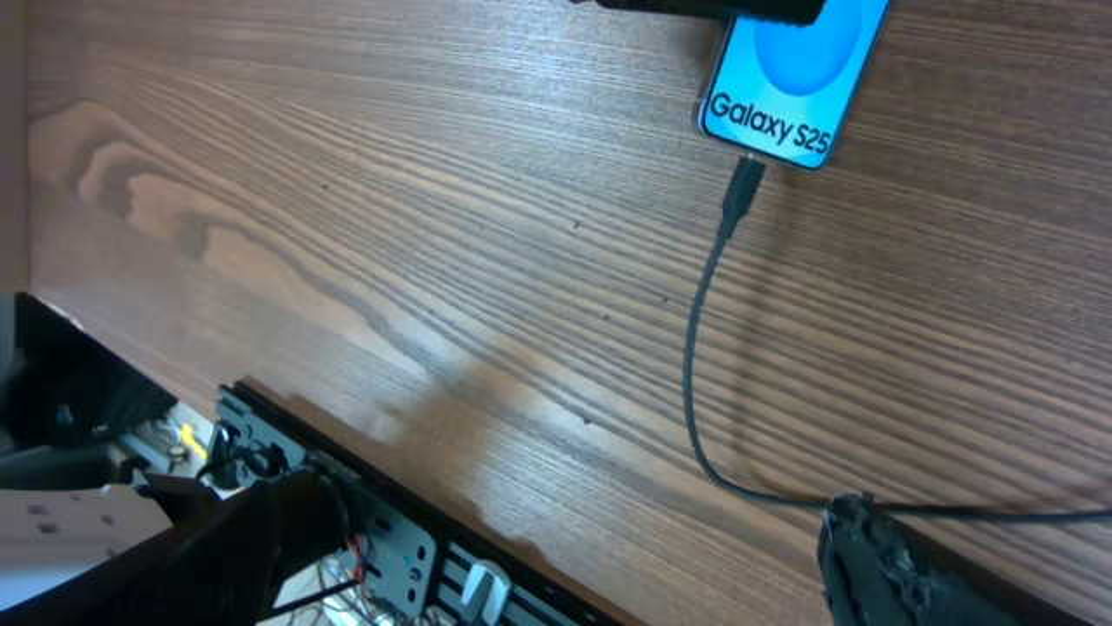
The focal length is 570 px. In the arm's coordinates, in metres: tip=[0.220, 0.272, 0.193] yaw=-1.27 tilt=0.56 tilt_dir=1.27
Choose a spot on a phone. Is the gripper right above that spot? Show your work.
Phone: pixel (786, 79)
Where the gripper would land: (744, 338)
Offset right in the image ~ 0.016 m
Offset up in the image ~ 0.111 m
Image right, in the arm's axes = (cos(yaw), sin(yaw)) = (cos(-1.27), sin(-1.27)) = (0.296, -0.955)
Image up, in the arm's axes = (-sin(yaw), cos(yaw)) = (0.955, 0.296)
Move = offset right * image right + offset up * image up = 0.016 * (0.296, -0.955) + 0.111 * (0.955, 0.296) = (0.111, 0.018) m
New position = tip + move = (0.220, 0.272) + (0.111, 0.018) = (0.331, 0.290) m
Length of the move = sqrt(0.111**2 + 0.018**2) = 0.112 m
Lined up (within 0.02 m)? 0.112 >= 0.02, so no
